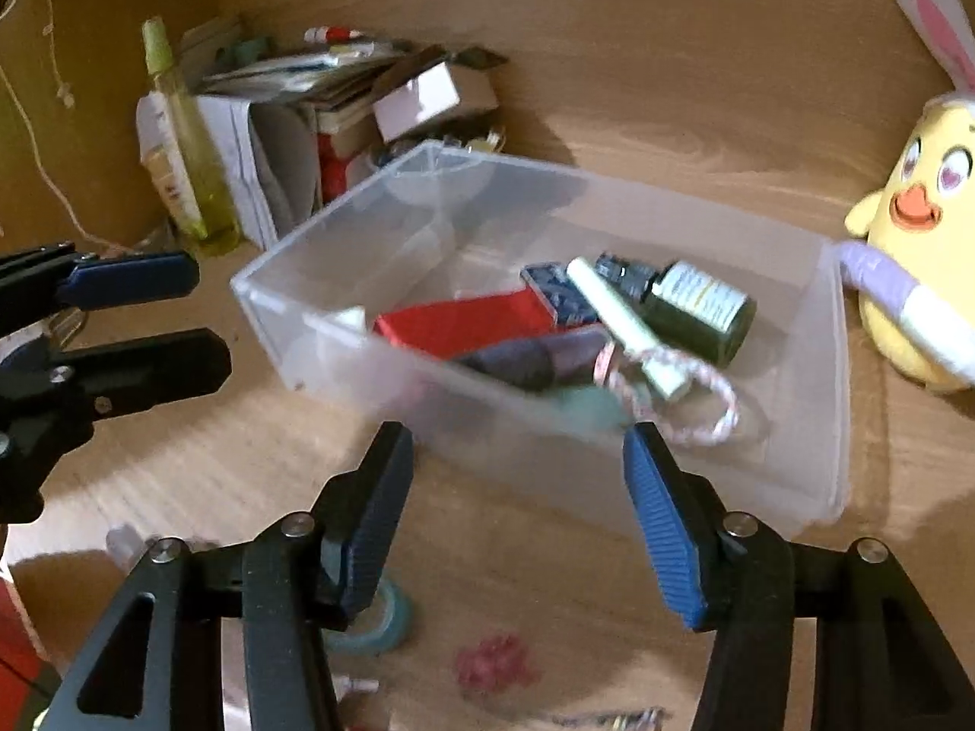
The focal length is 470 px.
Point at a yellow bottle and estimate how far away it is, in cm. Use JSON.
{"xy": [187, 168], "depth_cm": 30.2}
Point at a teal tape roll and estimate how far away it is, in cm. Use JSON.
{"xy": [394, 604], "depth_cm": 14.6}
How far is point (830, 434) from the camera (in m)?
0.13
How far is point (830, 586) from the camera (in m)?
0.06
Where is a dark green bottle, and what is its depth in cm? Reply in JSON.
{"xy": [690, 309], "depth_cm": 22.3}
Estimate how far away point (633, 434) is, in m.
0.11
